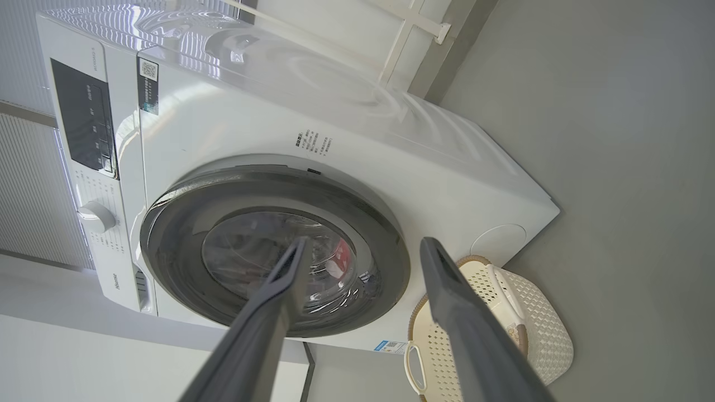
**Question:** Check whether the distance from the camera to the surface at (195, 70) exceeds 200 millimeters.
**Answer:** Yes

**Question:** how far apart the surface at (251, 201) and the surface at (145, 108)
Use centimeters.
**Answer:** The distance is about 17.9 centimeters.

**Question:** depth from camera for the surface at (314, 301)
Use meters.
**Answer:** Around 0.652 meters.

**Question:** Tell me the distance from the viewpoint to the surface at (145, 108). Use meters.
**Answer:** It's about 0.353 meters away.

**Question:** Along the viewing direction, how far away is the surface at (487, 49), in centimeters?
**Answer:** Close to 91.0 centimeters.

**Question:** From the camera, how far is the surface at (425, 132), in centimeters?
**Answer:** It's roughly 53.2 centimeters from the lens.

